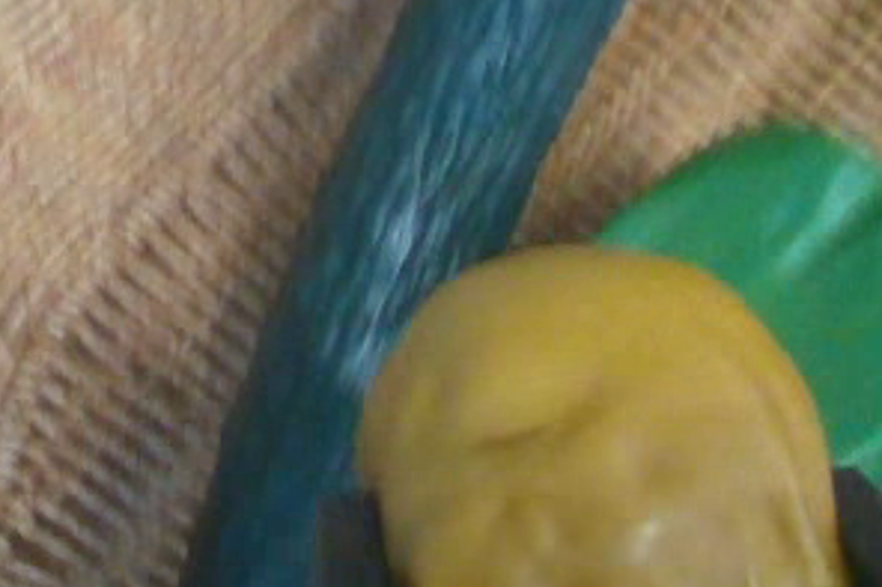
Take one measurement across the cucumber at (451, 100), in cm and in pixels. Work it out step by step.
Physical size ≈ 3.1 cm
Edges: (382, 66), (547, 148)
Size in the image = √((547 - 382)² + (148 - 66)²) = 184 px
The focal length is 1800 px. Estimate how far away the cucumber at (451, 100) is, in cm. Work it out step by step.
Distance = focal length × physical size / size in the image = 1800 × 3.1 / 184 = 30.3 cm
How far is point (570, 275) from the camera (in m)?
0.18
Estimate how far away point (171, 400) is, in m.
0.34
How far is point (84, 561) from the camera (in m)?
0.33
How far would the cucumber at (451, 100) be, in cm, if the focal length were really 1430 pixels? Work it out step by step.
Distance = focal length × physical size / size in the image = 1430 × 3.1 / 184 = 24.1 cm
